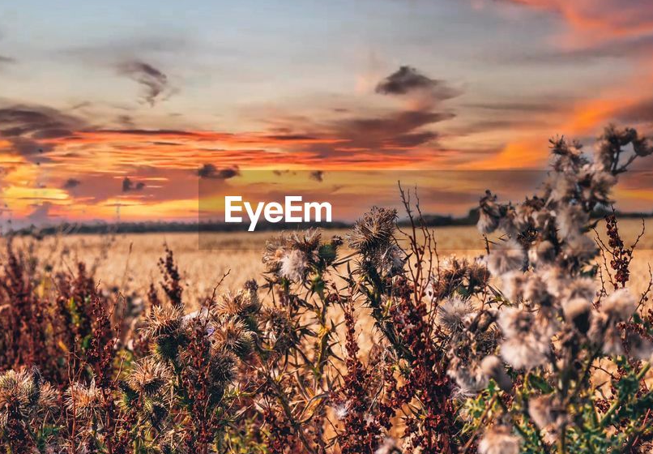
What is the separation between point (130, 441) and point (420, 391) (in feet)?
5.28

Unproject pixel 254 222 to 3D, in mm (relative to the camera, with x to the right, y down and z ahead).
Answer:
(-426, -26, 4624)

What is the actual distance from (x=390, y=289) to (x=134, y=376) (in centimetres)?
132

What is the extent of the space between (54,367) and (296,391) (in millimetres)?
2544

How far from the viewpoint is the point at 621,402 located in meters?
2.77

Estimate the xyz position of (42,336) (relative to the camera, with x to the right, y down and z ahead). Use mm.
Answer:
(-2320, 891, 6426)

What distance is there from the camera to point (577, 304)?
235 cm

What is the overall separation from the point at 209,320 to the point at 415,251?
1086 millimetres

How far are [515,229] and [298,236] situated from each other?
1.36 meters

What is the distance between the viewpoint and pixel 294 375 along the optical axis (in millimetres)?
4349

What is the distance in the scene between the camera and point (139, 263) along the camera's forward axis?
33.4 meters

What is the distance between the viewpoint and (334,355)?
4099 mm

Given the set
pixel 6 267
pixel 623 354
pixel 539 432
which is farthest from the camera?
pixel 6 267

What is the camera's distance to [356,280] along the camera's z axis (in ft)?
12.6

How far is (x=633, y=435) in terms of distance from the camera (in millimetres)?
3401

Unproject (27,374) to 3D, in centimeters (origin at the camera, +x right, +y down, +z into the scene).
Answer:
(-165, 81, 435)

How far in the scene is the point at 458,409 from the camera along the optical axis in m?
3.61

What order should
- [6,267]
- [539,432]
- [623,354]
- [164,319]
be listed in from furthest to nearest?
[6,267]
[164,319]
[539,432]
[623,354]

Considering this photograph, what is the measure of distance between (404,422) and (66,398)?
194 centimetres

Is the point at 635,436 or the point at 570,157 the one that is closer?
the point at 570,157

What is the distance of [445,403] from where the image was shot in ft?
10.7

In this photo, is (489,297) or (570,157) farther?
(489,297)
